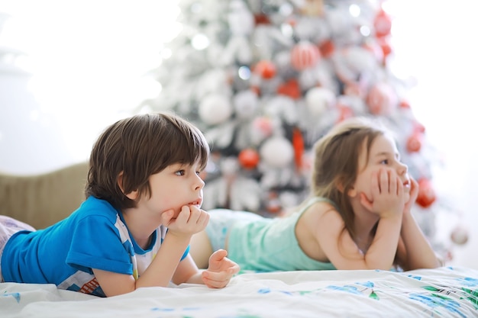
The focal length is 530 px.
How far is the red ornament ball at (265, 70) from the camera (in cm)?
281.8
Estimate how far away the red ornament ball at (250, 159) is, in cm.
282.6
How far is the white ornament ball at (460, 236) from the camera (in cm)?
310.2
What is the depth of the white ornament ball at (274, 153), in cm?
278.3
